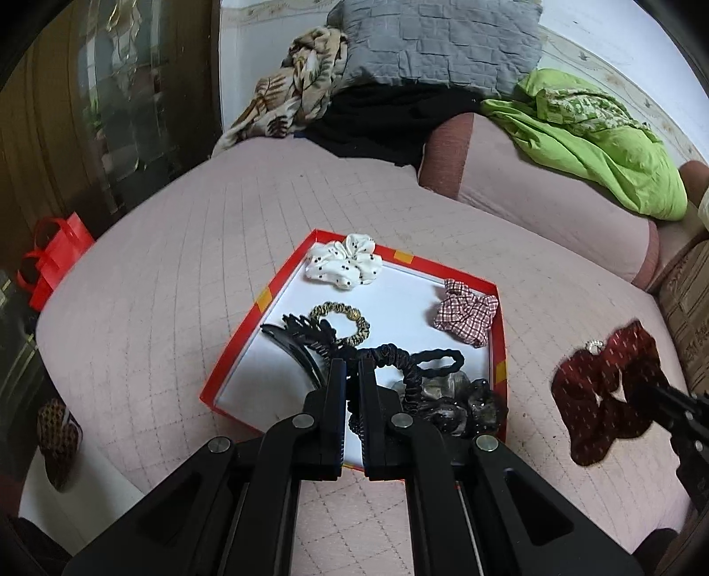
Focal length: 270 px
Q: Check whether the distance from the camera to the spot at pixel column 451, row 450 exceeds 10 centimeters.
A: no
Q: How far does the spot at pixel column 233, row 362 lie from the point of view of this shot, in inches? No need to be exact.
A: 9 inches, roughly.
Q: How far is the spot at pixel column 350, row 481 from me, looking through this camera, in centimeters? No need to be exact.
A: 19 centimeters or so.
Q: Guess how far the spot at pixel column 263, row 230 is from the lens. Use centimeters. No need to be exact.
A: That's 40 centimeters.
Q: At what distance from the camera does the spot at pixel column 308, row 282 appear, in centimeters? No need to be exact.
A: 33 centimeters or so.
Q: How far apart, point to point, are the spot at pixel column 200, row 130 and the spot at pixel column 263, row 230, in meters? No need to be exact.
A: Around 0.84 meters.
